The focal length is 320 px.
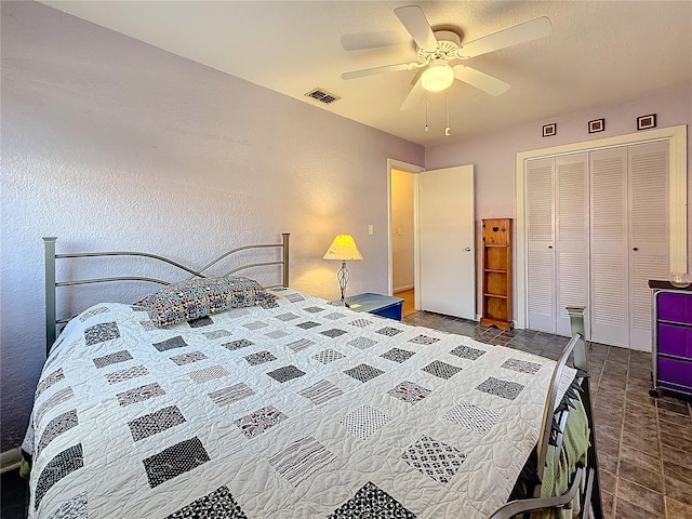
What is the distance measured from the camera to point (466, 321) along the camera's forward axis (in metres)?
4.20

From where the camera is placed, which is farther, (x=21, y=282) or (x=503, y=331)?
(x=503, y=331)

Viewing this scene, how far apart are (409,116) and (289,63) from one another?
1.51m

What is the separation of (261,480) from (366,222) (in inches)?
127

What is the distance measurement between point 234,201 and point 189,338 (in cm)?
130

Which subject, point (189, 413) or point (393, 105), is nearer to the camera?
point (189, 413)

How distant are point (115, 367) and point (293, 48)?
82.5 inches

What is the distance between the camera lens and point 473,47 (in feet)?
5.70

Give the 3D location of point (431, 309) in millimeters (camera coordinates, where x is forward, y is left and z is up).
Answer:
(4617, -1229, -719)

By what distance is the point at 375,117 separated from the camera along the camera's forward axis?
341 centimetres

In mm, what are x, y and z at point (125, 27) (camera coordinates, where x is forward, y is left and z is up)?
(1958, 1334, 1406)

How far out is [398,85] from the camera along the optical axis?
266 centimetres

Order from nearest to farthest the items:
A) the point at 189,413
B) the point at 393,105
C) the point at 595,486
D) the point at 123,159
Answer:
the point at 189,413 < the point at 595,486 < the point at 123,159 < the point at 393,105

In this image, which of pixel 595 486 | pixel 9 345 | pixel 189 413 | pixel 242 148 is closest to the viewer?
pixel 189 413

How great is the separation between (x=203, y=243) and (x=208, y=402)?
64.4 inches

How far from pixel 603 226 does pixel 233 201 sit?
361cm

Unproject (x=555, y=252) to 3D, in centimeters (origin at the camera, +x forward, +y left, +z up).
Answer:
(362, -235, 8)

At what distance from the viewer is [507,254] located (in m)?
3.87

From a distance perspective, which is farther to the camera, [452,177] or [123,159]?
[452,177]

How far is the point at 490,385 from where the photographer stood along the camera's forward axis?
1114mm

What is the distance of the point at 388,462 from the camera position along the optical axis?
76 cm

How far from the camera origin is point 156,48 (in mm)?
2152

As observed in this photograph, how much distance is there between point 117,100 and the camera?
2.01 meters
